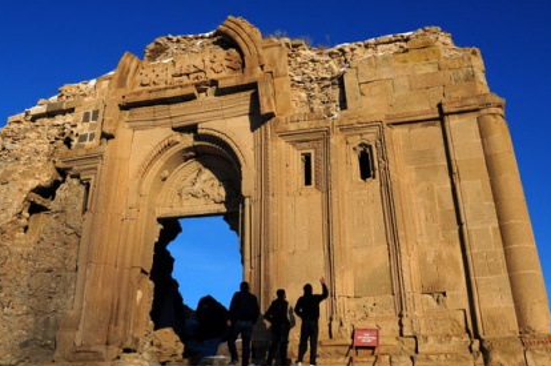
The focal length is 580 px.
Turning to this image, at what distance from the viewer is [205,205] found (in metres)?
12.2

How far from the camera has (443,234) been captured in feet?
32.8

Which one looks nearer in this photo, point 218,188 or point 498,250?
point 498,250

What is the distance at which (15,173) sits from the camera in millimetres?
12694

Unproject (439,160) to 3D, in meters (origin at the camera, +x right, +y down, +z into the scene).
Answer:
(2.91, -0.41, 10.49)

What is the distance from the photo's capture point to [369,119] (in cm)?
1088

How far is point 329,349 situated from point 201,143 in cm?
498

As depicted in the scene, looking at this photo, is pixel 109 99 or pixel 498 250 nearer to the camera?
pixel 498 250

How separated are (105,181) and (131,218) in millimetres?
953

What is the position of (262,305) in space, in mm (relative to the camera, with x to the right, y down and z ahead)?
(-224, 2084, 10023)

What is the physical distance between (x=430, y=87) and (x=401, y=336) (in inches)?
180

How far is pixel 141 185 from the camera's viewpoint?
475 inches

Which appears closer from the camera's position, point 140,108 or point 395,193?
point 395,193

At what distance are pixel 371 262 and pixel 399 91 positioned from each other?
132 inches

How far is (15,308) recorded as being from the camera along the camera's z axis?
1152 cm

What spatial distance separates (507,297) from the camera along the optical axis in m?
9.24

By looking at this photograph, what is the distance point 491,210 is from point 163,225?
6.69 metres

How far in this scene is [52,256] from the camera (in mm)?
11750

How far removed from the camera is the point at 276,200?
10.7 metres

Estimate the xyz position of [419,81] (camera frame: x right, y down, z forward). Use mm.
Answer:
(2715, -1913, 11010)

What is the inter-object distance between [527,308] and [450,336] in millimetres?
1200
